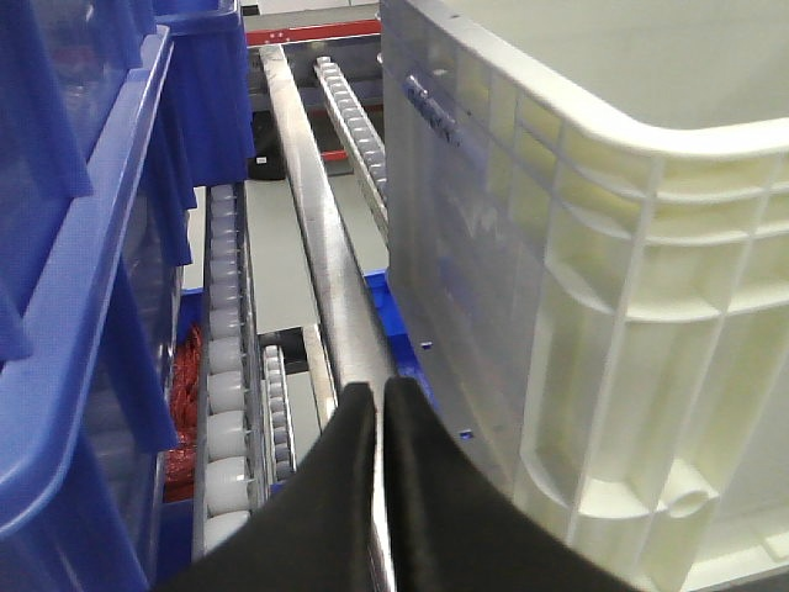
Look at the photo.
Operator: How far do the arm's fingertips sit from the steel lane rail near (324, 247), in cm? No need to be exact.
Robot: 35 centimetres
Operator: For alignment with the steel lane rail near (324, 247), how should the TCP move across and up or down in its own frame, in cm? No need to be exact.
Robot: left by 4 centimetres and down by 8 centimetres
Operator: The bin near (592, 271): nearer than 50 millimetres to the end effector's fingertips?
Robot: nope
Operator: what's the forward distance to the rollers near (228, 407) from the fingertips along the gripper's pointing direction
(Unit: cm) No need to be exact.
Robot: 23 centimetres
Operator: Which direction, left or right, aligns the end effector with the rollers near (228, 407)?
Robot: left
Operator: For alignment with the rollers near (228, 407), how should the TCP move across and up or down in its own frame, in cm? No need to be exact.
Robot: left by 9 centimetres and down by 15 centimetres
